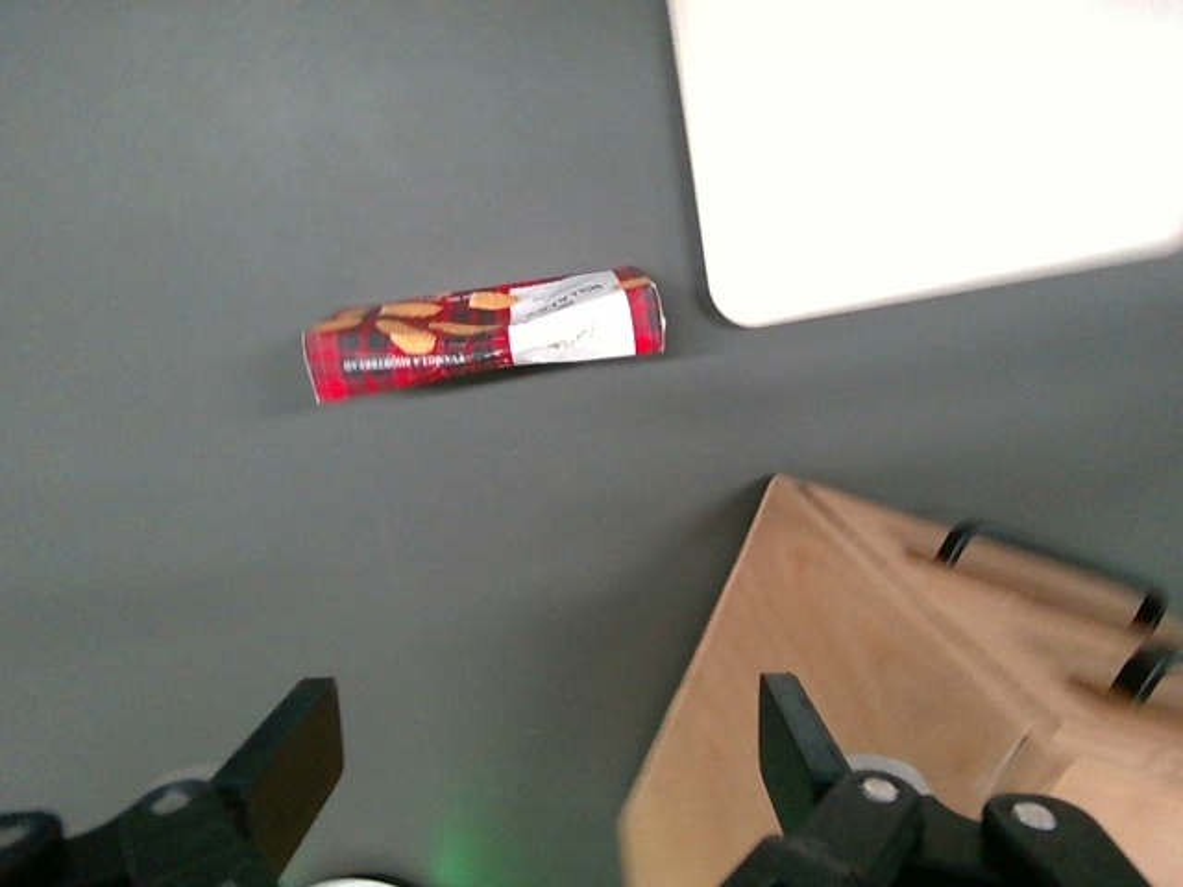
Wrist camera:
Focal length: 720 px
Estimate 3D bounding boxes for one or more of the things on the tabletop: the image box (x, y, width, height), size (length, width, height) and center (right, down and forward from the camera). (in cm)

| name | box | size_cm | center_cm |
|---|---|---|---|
| red plaid cookie package | [303, 266, 362, 137] | [20.7, 4.9, 11.0] | [-6.5, -7.5, 46.2] |

